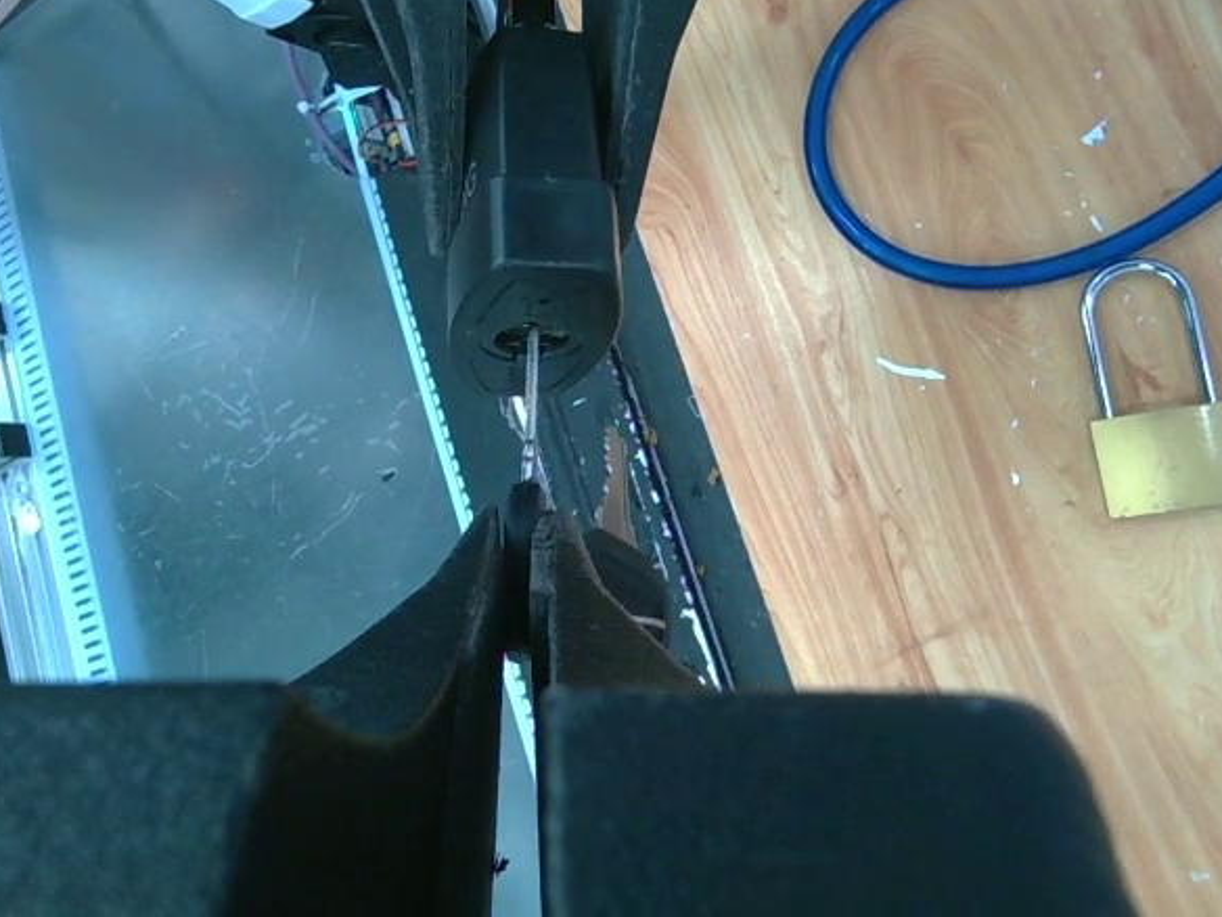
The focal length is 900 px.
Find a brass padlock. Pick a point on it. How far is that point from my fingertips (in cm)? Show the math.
Where the fingertips would meet: at (529, 528), depth ~ 14.9 cm
Brass padlock: at (1174, 455), depth ~ 39.2 cm
Ahead = object depth - fingertip depth = 39.2 - 14.9 = 24.3 cm
Right of the fingertips ~ 27.4 cm
Down from the fingertips ~ 0.1 cm
Total distance = sqrt(ahead**2 + right**2 + down**2) = sqrt(24.3**2 + 27.4**2 + 0.1**2) = 36.6 cm
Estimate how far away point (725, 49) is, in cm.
50.0
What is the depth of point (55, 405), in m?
0.729
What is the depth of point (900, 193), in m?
0.458
